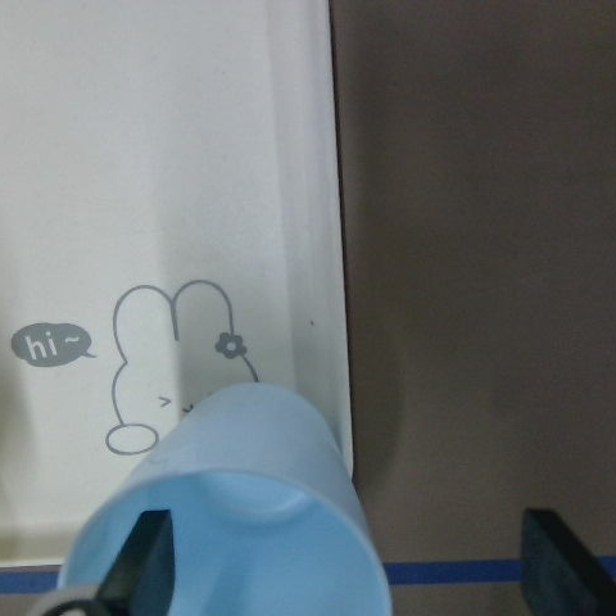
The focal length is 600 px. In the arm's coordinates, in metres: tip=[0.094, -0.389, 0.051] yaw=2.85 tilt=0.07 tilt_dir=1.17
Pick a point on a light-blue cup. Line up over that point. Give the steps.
Light-blue cup: pixel (241, 513)
Where the gripper would land: (353, 523)
Offset right in the image: about -0.038 m
Offset up in the image: about -0.026 m
Image right, in the arm's axes = (cos(yaw), sin(yaw)) = (cos(2.85), sin(2.85)) = (-0.958, 0.287)
Image up, in the arm's axes = (-sin(yaw), cos(yaw)) = (-0.287, -0.958)
Move = offset right * image right + offset up * image up = -0.038 * (-0.958, 0.287) + (-0.026) * (-0.287, -0.958) = (0.044, 0.014) m
New position = tip + move = (0.094, -0.389) + (0.044, 0.014) = (0.138, -0.375) m
Length of the move = sqrt(0.044^2 + 0.014^2) = 0.046 m
Lined up before moving (within 0.02 m)? 0.046 >= 0.02, so no
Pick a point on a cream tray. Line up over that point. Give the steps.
Cream tray: pixel (87, 194)
Where the gripper would land: (353, 523)
Offset right in the image: about -0.084 m
Offset up in the image: about 0.090 m
Image right, in the arm's axes = (cos(yaw), sin(yaw)) = (cos(2.85), sin(2.85)) = (-0.958, 0.287)
Image up, in the arm's axes = (-sin(yaw), cos(yaw)) = (-0.287, -0.958)
Move = offset right * image right + offset up * image up = -0.084 * (-0.958, 0.287) + 0.090 * (-0.287, -0.958) = (0.055, -0.110) m
New position = tip + move = (0.094, -0.389) + (0.055, -0.110) = (0.149, -0.499) m
Length of the move = sqrt(0.055^2 + (-0.110)^2) = 0.123 m
Lined up before moving (within 0.02 m)? 0.123 >= 0.02, so no
